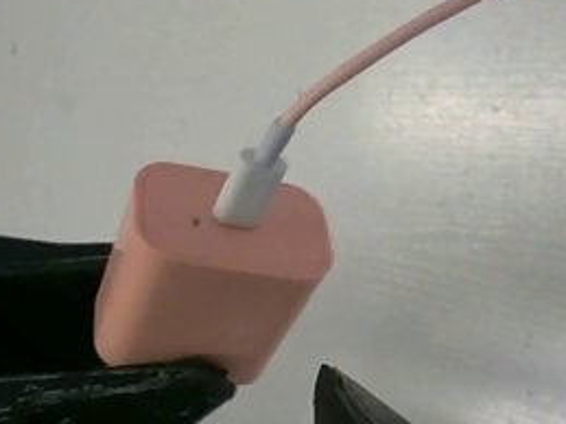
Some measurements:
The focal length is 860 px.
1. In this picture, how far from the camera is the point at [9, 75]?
Approximately 0.637 m
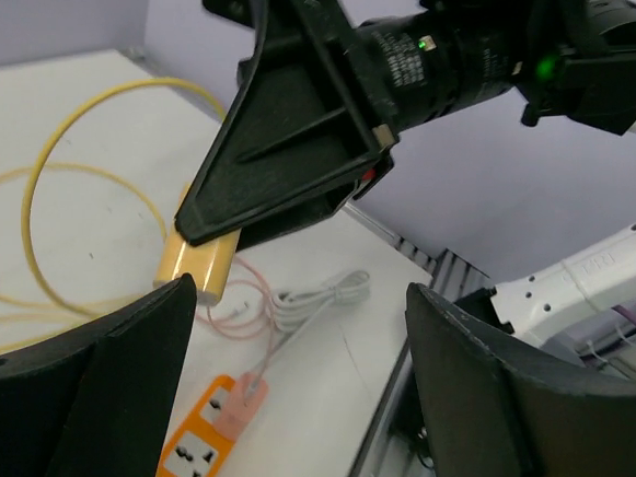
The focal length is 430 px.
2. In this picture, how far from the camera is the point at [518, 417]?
Approximately 0.068 m
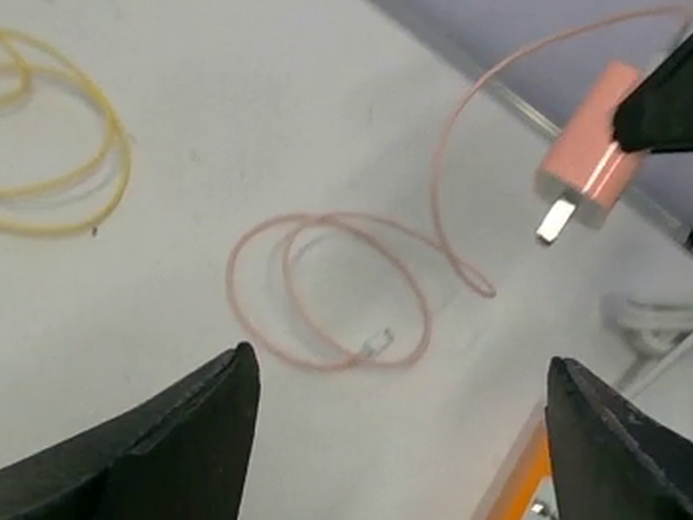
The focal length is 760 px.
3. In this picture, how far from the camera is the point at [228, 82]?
Approximately 0.533 m
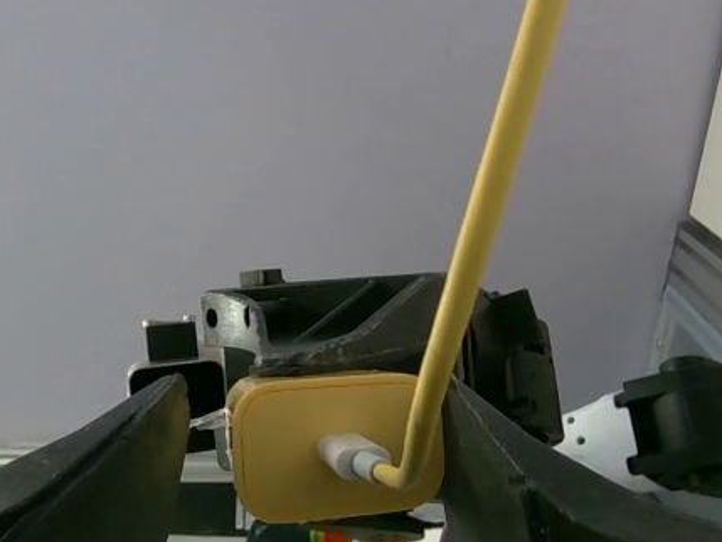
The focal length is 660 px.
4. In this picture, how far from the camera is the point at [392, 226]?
Approximately 0.714 m
